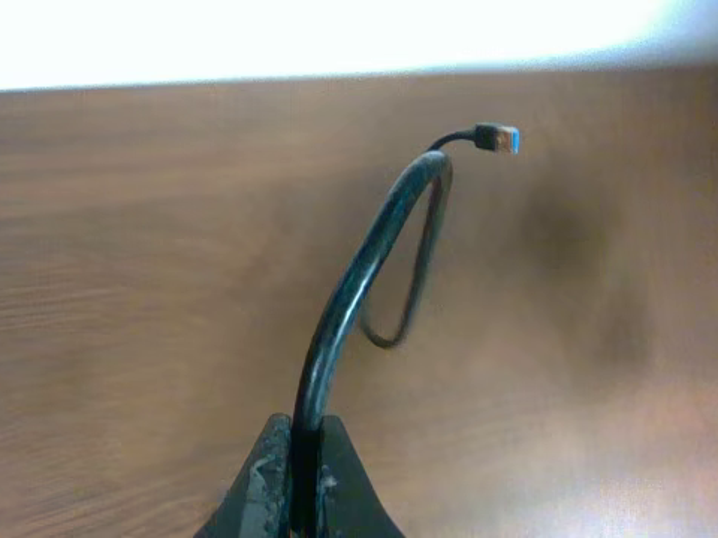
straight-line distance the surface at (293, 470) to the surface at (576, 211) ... 20.1 in
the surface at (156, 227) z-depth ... 16.0 in
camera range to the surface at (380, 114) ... 20.4 in
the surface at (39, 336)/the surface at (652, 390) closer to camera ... the surface at (39, 336)
